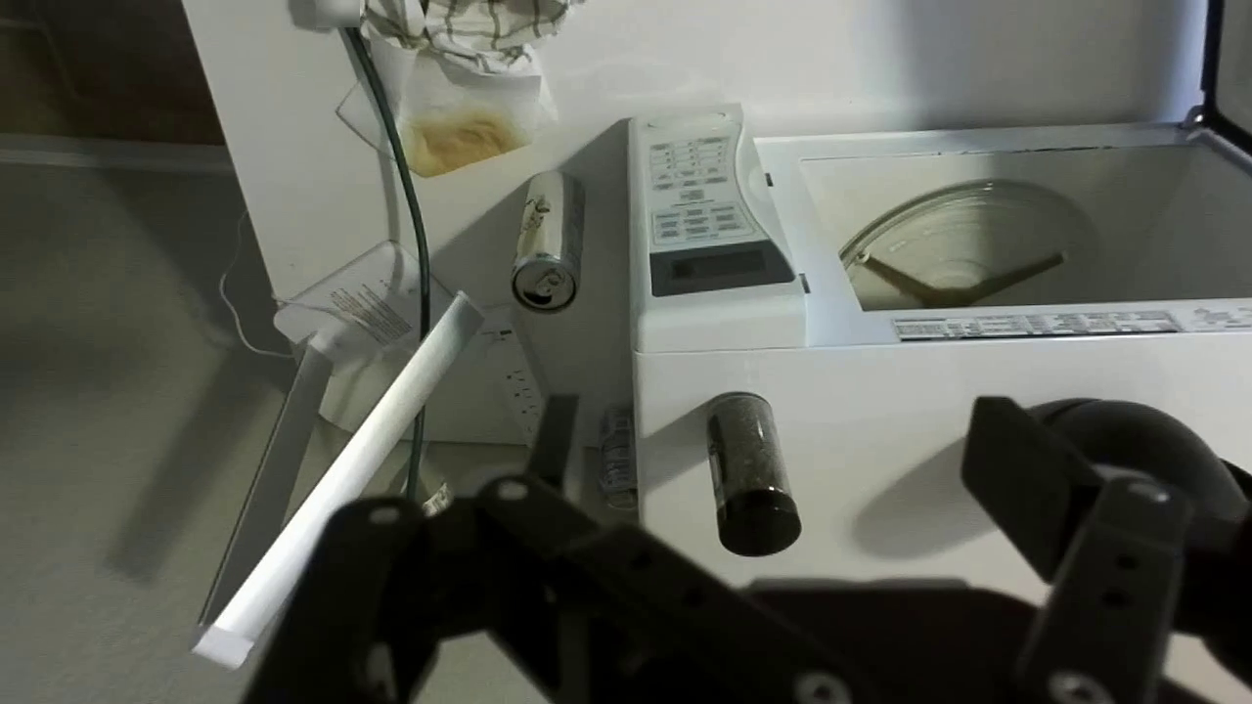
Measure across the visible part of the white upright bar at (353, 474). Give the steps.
Actual size ≈ 32.0 cm
Endpoints: (214, 661), (477, 310)
Size in the image = √((477 − 214)² + (661 − 310)²) = 439 px
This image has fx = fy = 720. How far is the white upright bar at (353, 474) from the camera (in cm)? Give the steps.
Distance = focal length × actual size ÷ size in the image = 720 × 32.0 ÷ 439 = 52.5 cm
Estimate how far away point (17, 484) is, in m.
0.84
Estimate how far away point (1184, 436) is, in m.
0.41
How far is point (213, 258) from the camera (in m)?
1.16
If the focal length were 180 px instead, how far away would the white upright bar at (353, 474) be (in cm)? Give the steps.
Distance = focal length × actual size ÷ size in the image = 180 × 32.0 ÷ 439 = 13.1 cm
